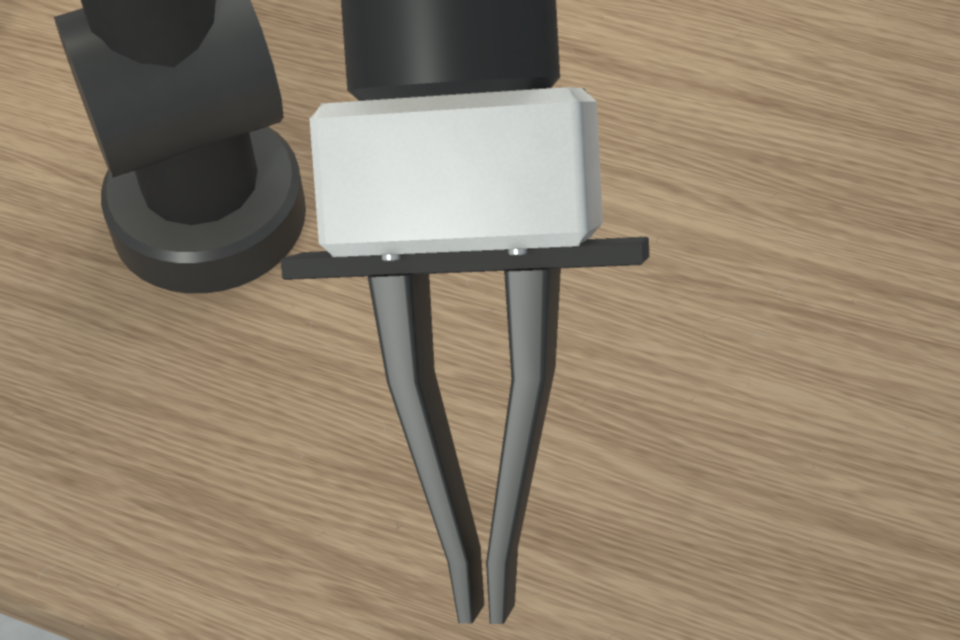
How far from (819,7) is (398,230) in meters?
0.631

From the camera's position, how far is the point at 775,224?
2.844ft

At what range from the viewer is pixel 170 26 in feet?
2.400

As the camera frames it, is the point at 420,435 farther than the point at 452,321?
No

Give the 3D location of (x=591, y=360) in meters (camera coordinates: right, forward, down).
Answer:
(0.058, 0.817, 0.021)

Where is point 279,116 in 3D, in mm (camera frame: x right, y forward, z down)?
(-101, 787, -103)

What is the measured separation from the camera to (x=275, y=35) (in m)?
0.968

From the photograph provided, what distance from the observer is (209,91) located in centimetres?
75.5

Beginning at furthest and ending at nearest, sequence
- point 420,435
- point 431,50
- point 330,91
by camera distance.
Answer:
point 330,91 > point 420,435 > point 431,50

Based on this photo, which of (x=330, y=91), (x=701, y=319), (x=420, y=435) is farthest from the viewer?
(x=330, y=91)

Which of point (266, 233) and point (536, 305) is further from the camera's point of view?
point (266, 233)

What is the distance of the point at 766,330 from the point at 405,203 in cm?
45.5

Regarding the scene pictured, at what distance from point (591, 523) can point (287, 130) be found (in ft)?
1.029

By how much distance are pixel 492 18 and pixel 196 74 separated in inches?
15.45

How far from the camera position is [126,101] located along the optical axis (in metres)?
0.744

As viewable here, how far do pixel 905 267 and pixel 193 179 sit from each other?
383 millimetres

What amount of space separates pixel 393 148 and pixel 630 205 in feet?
1.600

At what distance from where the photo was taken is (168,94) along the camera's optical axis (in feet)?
2.456

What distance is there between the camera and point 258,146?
2.843 feet

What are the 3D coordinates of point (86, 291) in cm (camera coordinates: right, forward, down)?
(-21.5, 85.5, -1.6)

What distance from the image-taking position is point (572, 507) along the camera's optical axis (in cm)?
76.6

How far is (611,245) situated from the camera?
0.402 metres
